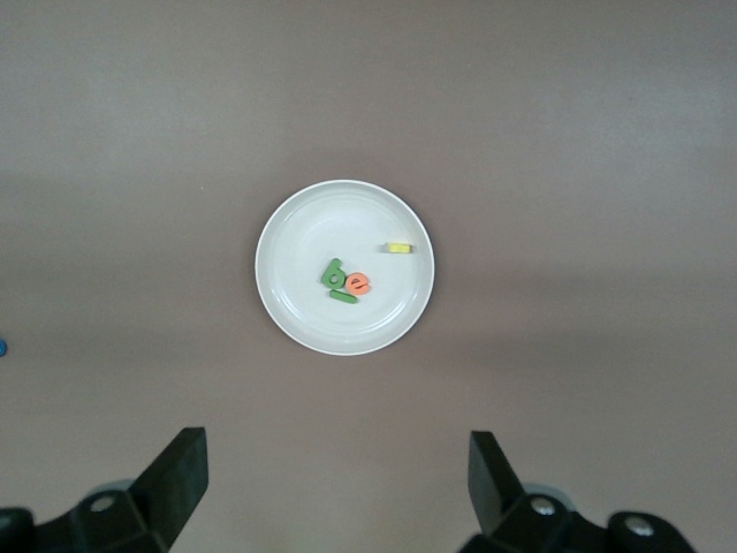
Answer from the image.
- camera distance point x=303, y=431 minus point x=251, y=111: 8.0 cm
- depth order point x=615, y=480 vs point x=223, y=105 - farther: point x=615, y=480
- point x=60, y=460 depth value: 56.8 cm
